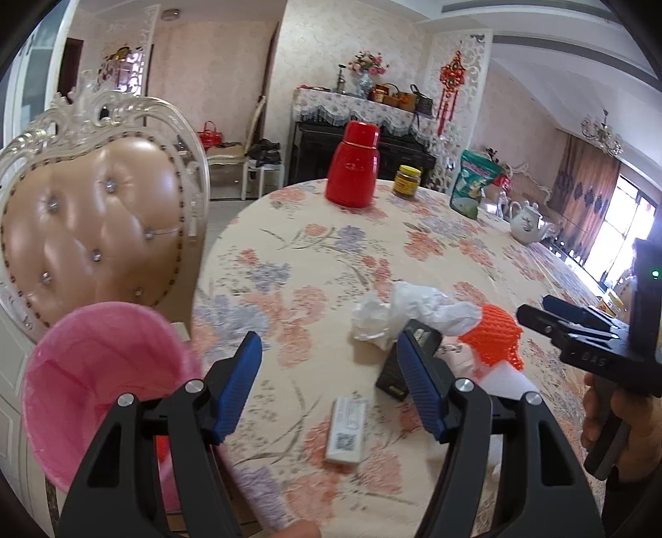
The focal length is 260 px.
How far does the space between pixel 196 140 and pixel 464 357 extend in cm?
57.7

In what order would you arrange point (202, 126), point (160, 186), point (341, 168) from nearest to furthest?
point (160, 186) < point (341, 168) < point (202, 126)

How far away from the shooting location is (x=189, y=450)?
0.046m

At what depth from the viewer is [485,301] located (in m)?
0.437

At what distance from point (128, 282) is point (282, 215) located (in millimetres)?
370

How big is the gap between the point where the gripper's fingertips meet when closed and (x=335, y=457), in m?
0.132

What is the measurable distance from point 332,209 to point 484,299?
0.425 m

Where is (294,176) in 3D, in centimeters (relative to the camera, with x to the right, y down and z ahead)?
(-33.1, -91.2, 229.5)

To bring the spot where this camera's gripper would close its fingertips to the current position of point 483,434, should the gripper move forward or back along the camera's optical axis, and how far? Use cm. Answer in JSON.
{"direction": "back", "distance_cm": 8.0}

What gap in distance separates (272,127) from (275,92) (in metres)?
0.396

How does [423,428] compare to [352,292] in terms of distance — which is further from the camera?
[352,292]

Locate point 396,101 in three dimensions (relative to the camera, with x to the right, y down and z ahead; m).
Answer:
(0.701, -1.799, 2.188)

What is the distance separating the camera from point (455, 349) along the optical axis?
254 millimetres

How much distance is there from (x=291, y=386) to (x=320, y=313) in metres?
0.120

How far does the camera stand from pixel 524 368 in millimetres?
303

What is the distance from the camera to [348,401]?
0.226 meters

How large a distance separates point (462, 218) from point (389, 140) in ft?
6.366

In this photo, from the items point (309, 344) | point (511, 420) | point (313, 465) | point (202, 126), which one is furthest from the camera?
point (202, 126)

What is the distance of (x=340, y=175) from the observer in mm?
645

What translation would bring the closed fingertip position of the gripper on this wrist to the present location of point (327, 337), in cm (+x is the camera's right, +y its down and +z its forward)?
(-0.3, 4.6, 18.1)

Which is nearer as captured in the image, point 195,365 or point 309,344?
point 195,365

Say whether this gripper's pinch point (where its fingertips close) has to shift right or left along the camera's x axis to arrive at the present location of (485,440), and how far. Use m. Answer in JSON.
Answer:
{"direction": "right", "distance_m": 0.043}

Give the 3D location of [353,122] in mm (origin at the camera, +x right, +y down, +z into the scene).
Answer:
(62, -395, 587)

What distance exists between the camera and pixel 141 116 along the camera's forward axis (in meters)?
0.318

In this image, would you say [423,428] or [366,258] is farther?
[366,258]

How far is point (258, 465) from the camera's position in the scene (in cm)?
17.1

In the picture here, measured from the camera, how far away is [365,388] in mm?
259
